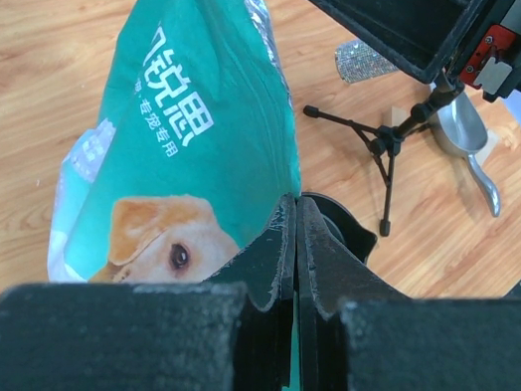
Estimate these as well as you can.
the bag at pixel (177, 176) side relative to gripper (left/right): left
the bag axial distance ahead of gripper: 0.030 metres
